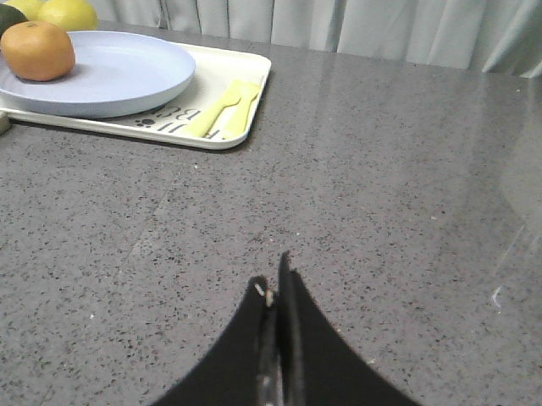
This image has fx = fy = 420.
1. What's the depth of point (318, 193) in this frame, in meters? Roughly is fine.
0.37 m or so.
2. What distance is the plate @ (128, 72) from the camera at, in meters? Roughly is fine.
About 0.54 m.
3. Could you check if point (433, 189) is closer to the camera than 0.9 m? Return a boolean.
True
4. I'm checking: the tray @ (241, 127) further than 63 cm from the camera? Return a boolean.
False
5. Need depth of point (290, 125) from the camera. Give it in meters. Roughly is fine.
Roughly 0.47 m from the viewpoint.
